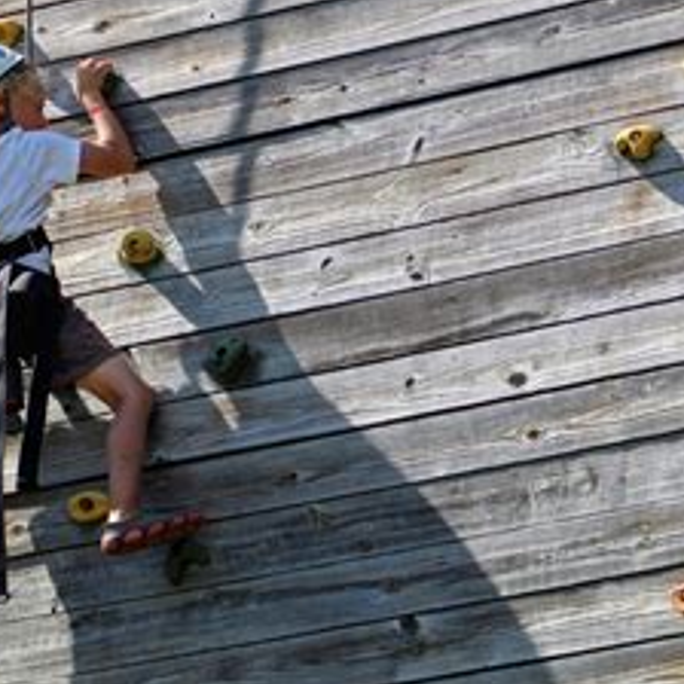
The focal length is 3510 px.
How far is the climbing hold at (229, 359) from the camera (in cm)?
958.6
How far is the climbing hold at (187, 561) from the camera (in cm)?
946.1
